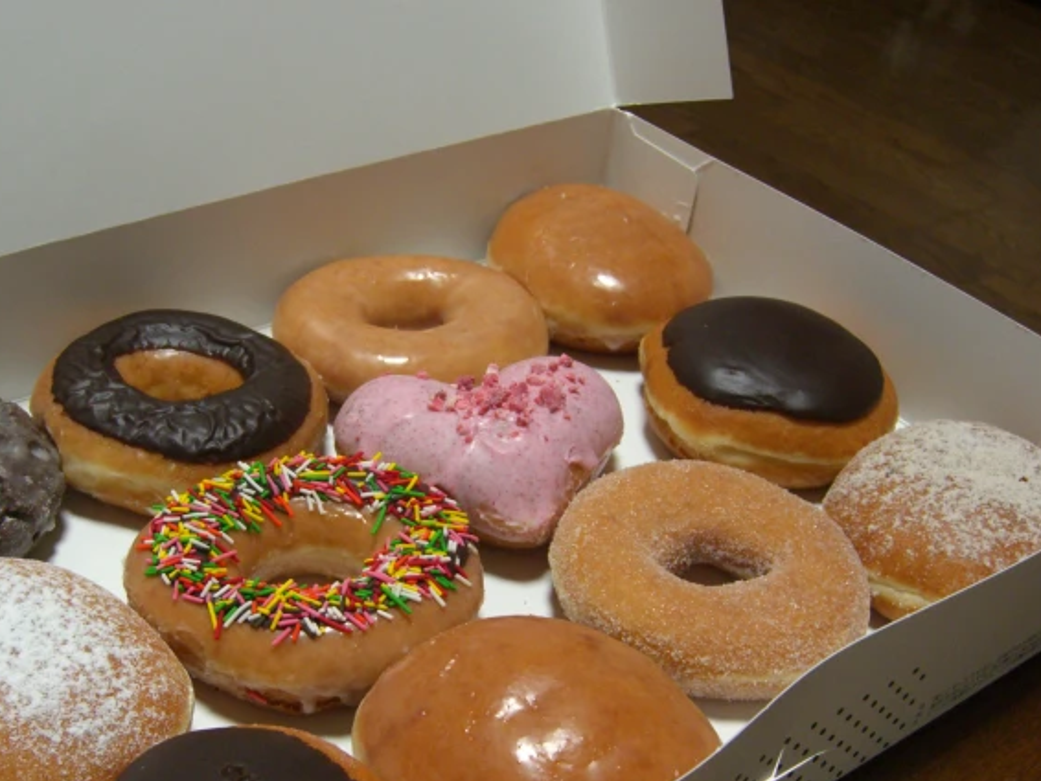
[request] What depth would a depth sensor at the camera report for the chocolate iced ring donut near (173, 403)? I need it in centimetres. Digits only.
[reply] 58.4
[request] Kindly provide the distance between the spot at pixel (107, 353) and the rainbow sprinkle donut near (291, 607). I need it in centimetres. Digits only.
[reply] 11.9
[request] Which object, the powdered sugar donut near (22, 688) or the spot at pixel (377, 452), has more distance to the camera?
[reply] spot at pixel (377, 452)
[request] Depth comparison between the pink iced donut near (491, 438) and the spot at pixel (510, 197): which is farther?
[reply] spot at pixel (510, 197)
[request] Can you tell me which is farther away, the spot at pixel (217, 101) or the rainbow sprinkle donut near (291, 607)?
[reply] spot at pixel (217, 101)
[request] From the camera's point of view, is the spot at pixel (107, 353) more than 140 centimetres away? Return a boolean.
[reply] False
